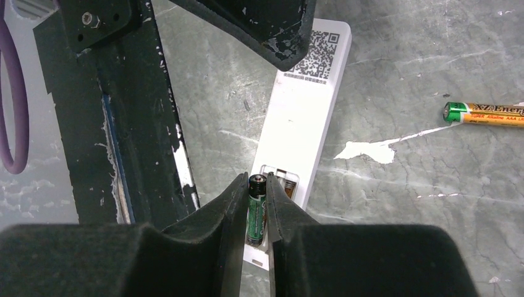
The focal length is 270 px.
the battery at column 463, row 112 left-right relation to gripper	Right.
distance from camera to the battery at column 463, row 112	5.4 in.
